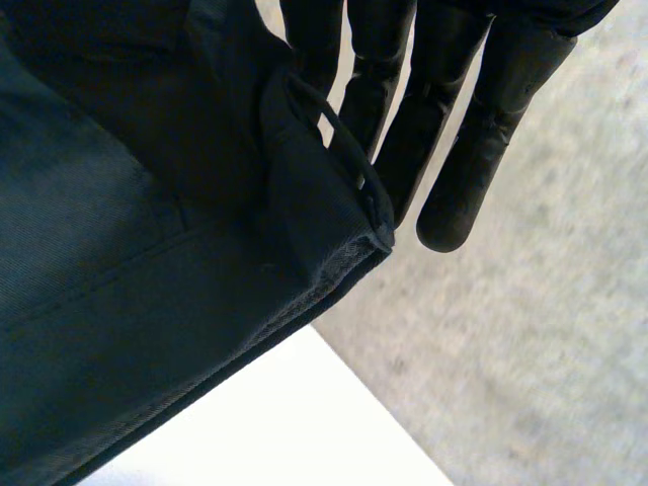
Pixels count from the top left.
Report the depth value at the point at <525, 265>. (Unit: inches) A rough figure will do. roughly 23 in
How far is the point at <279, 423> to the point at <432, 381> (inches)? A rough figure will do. roughly 10 in
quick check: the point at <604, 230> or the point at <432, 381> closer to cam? the point at <604, 230>
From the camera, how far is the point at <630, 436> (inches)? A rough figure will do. roughly 20 in
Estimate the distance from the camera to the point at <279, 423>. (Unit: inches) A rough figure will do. roughly 20 in
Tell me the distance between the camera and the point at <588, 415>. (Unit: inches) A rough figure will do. roughly 21 in
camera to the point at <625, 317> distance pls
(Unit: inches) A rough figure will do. roughly 21 in
